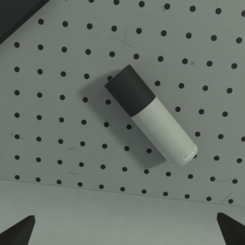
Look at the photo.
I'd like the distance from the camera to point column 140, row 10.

15.6 centimetres

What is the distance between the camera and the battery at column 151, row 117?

14.9 centimetres

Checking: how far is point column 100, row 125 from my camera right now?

17.4 centimetres

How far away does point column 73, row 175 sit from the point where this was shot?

18.3 centimetres

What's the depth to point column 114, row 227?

93.2 centimetres

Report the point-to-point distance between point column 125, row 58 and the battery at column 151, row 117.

4.4 centimetres

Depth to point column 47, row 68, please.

16.7 centimetres

